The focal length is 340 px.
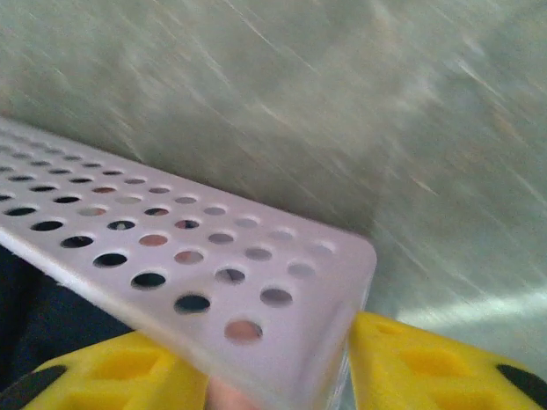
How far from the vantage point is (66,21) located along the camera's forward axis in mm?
180

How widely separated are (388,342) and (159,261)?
0.061 meters

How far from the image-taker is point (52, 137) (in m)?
0.191

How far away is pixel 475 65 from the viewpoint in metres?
0.104

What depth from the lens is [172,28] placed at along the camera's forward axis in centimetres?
15.1

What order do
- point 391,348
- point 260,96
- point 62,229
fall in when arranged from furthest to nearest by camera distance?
point 260,96, point 62,229, point 391,348

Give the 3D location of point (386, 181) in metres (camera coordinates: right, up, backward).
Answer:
(0.042, 0.009, -0.127)

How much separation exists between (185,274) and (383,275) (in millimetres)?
84

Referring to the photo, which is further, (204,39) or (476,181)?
(204,39)

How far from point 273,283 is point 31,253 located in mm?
65

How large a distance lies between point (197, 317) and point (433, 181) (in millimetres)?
91

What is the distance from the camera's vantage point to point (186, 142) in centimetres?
16.6

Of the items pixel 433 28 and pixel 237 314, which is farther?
pixel 433 28

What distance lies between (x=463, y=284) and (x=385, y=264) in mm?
28

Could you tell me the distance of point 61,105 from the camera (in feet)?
0.663

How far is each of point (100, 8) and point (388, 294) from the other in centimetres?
18.9

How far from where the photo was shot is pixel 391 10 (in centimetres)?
11.0

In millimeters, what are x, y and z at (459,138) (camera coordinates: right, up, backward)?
(61, 22, -112)

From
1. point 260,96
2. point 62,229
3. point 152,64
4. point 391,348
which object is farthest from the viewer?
point 152,64

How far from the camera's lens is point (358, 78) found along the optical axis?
12.1cm

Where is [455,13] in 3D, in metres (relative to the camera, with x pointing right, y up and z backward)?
(0.056, 0.058, -0.102)

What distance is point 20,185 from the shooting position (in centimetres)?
12.8

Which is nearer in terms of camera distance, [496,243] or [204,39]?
[496,243]
